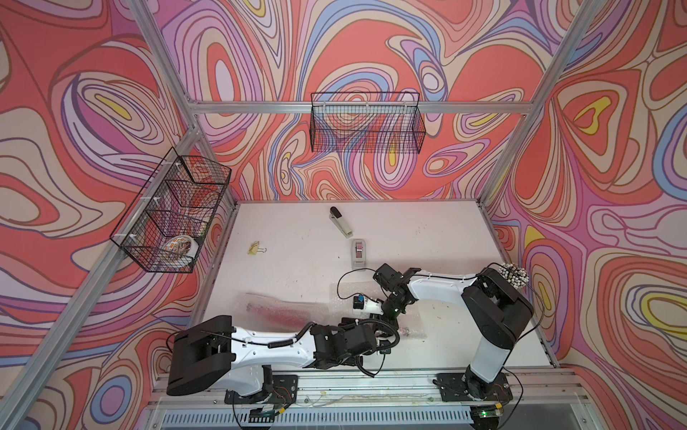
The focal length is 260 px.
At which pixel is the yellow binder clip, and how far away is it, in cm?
(254, 248), 104.0 cm
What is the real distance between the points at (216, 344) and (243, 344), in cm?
6.2
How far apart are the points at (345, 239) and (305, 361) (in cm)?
61.1
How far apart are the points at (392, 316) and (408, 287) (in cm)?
15.6
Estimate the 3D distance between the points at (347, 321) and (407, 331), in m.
0.196
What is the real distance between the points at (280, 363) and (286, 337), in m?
0.047
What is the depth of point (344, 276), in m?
0.776
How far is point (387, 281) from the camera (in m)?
0.751
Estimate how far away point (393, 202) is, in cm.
125.9
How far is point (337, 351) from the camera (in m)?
0.605
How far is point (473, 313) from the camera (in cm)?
49.8
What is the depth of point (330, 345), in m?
0.582
